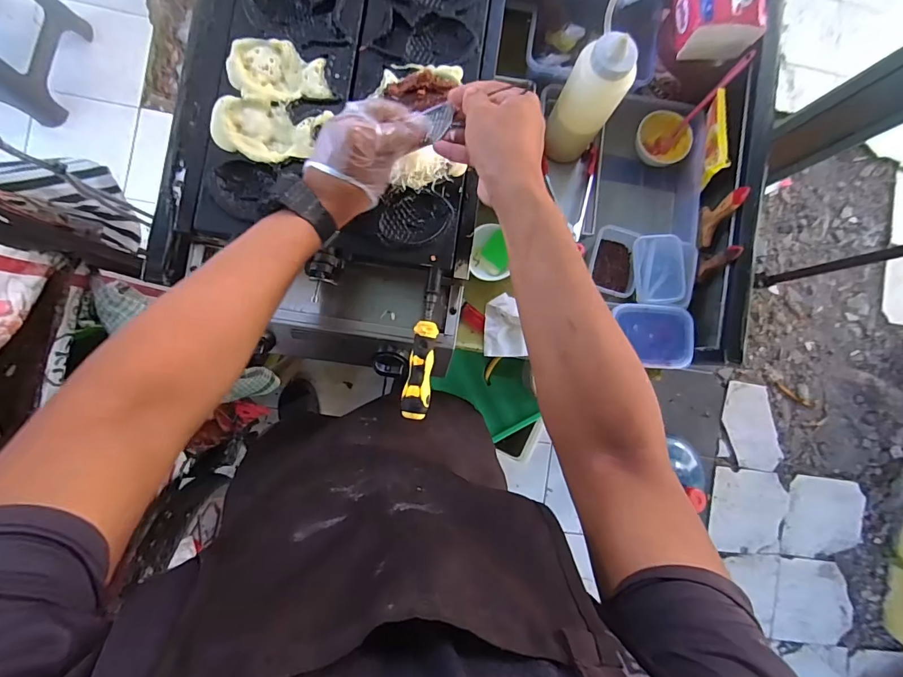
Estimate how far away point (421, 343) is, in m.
0.533
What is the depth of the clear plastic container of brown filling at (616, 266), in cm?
70.8
